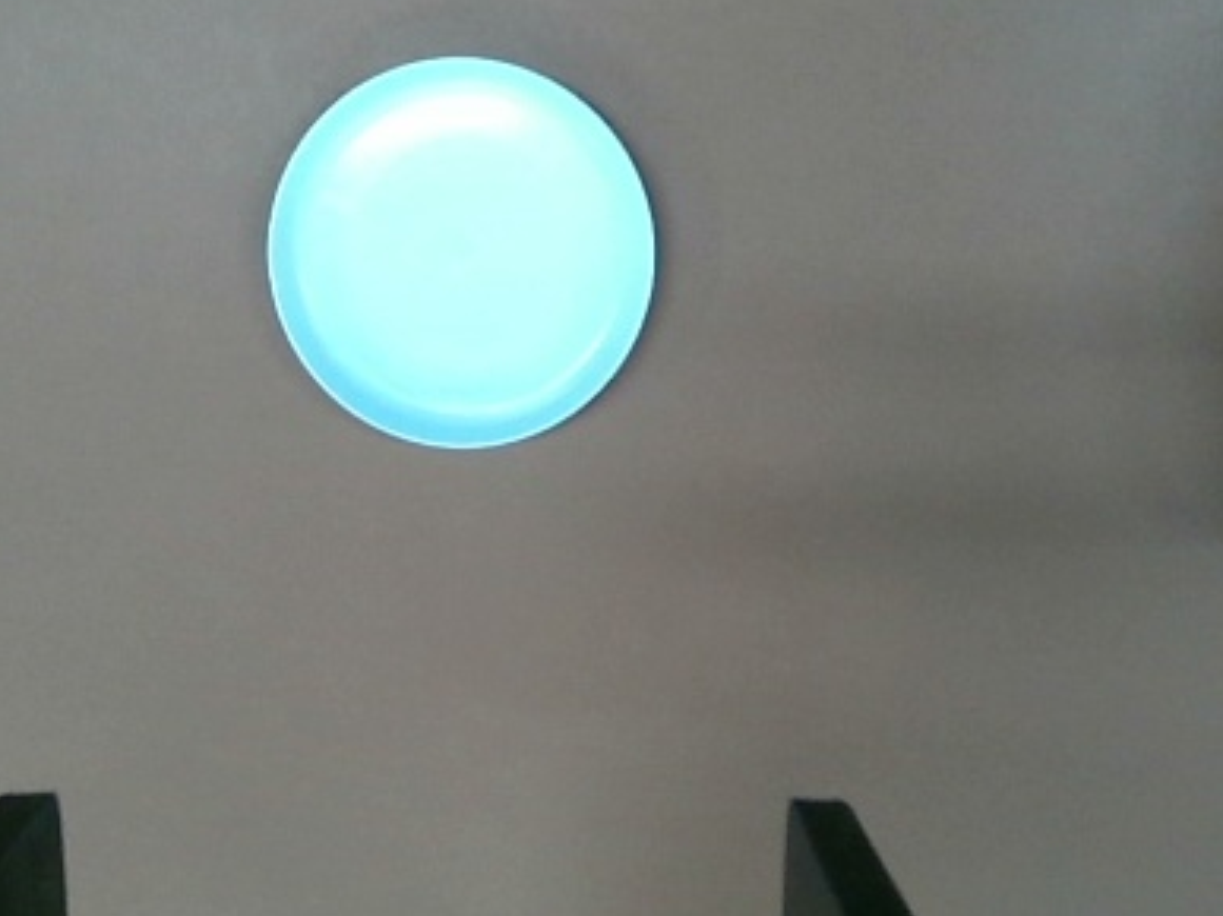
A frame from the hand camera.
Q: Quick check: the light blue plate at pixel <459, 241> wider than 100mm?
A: Yes
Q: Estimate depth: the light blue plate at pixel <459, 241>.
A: 594mm
